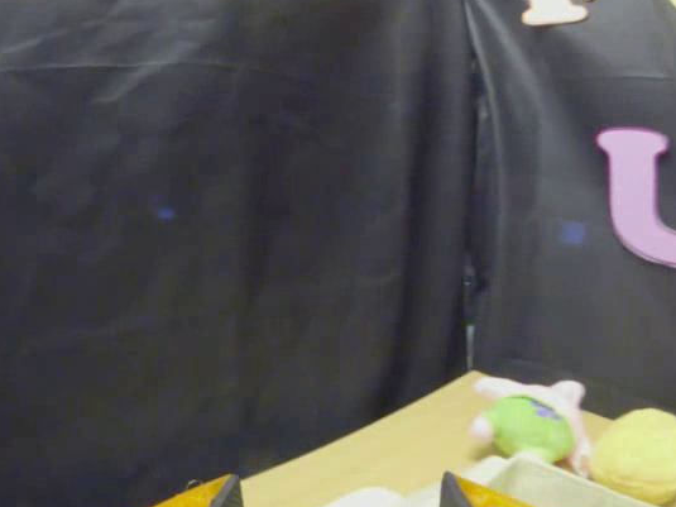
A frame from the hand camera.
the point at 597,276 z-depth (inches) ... 30.9
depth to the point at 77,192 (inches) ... 15.3
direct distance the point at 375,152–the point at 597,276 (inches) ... 22.1
